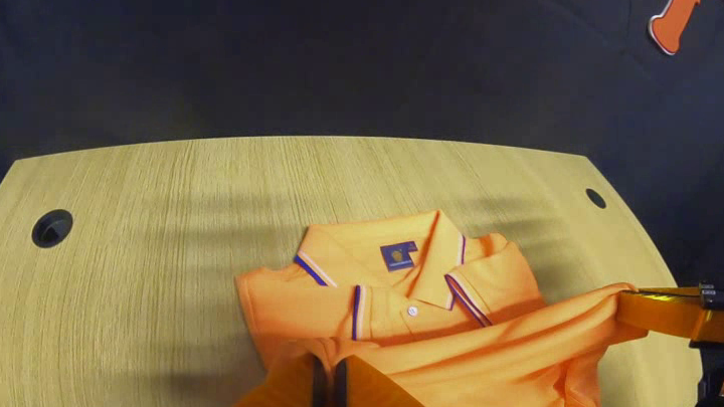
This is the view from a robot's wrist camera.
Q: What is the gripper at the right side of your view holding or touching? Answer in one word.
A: Shirt
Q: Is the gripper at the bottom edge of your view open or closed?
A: Closed or nearly closed
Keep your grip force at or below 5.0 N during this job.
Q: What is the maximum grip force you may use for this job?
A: 5.0 N
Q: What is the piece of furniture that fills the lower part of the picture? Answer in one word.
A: Table
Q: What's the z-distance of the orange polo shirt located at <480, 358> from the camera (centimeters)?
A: Approximately 20.6 centimetres.
